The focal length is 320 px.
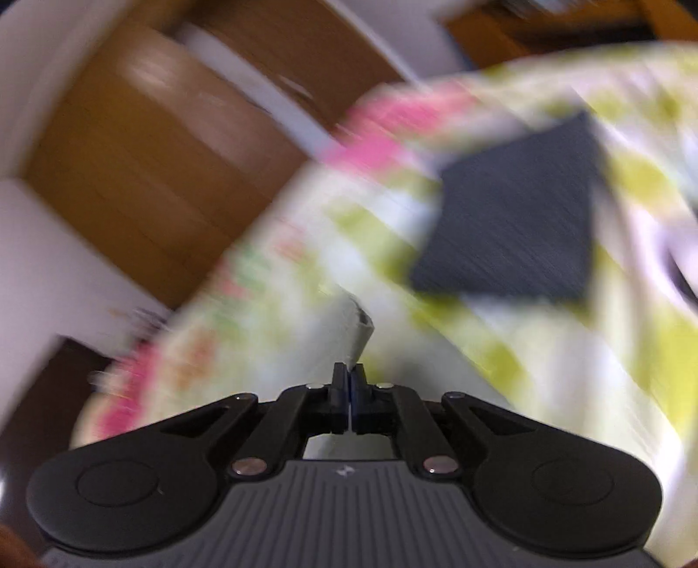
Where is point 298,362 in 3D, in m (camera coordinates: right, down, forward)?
(-0.061, 0.087, 0.408)

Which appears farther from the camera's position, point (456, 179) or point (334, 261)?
point (334, 261)

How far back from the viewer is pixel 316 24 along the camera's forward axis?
2071mm

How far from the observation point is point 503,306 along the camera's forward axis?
0.797 ft

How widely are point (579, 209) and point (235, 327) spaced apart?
651 mm

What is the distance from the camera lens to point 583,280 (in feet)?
0.554

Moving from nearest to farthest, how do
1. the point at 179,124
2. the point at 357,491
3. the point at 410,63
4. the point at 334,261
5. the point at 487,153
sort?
the point at 357,491 → the point at 487,153 → the point at 334,261 → the point at 179,124 → the point at 410,63

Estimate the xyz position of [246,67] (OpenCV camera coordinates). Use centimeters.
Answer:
(-83.6, -191.0, 215.1)

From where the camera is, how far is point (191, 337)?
40.54 inches

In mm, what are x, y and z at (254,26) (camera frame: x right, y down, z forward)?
(-775, -2287, 1978)

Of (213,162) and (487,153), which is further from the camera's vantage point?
(213,162)

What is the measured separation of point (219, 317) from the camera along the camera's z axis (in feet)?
2.821

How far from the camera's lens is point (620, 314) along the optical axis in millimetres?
145

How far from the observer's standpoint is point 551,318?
201mm

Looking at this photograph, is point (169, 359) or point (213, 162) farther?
point (213, 162)

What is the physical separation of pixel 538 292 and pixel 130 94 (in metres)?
2.649

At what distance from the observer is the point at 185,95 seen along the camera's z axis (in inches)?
68.62

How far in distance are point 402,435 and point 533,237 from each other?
19.7cm

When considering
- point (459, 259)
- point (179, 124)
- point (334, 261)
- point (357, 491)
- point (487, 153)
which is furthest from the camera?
point (179, 124)

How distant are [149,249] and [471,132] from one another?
8.022 feet

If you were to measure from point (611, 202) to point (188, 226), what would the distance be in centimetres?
245.7

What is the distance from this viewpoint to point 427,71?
2.186 m

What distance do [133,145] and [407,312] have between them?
2.434 m
